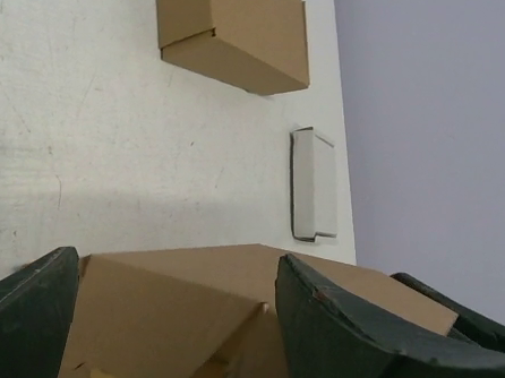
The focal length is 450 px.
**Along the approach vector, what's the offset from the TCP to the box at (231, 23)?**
9.6 in.

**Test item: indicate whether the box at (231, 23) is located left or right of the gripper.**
Right.

